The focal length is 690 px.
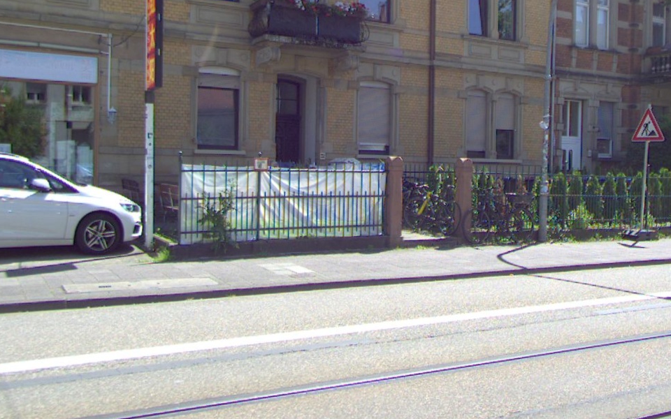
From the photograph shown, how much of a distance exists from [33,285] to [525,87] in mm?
17622

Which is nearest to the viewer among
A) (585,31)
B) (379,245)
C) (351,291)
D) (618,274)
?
(351,291)

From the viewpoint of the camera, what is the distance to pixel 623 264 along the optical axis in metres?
11.4

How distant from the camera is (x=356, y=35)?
1869 centimetres

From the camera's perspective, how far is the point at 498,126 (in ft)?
79.7

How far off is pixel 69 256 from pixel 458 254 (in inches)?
243

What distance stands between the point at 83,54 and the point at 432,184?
8368 mm

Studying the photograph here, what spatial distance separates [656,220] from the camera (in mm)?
16531

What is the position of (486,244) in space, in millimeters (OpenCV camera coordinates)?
(2839, 622, 12874)

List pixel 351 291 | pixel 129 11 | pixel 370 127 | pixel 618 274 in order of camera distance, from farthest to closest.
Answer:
pixel 370 127 → pixel 129 11 → pixel 618 274 → pixel 351 291

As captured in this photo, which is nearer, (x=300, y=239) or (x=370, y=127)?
(x=300, y=239)

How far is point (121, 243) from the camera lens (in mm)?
11824

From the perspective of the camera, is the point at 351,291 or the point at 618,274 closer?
the point at 351,291

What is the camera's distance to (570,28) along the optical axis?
913 inches

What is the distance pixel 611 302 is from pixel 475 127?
14184 mm

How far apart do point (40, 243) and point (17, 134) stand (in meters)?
16.0

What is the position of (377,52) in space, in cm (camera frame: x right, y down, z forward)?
(119, -430, 1934)

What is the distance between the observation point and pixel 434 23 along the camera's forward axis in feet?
66.1

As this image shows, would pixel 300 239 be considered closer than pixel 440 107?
Yes

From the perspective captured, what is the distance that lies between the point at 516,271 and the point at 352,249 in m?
2.80

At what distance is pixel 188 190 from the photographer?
11.1 meters

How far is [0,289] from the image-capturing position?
787cm

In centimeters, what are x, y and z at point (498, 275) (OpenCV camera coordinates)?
(232, 90, 980)
